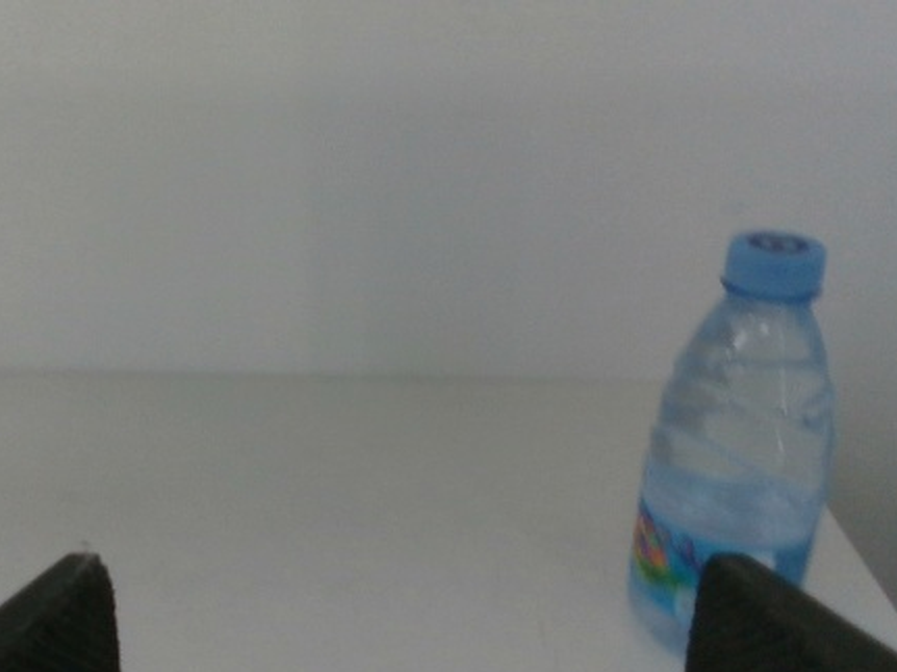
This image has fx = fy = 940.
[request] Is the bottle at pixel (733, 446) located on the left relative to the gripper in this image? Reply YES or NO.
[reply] NO
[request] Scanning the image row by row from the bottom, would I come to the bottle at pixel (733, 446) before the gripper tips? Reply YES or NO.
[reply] NO
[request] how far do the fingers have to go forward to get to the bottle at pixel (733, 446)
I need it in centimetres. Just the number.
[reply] 20.5
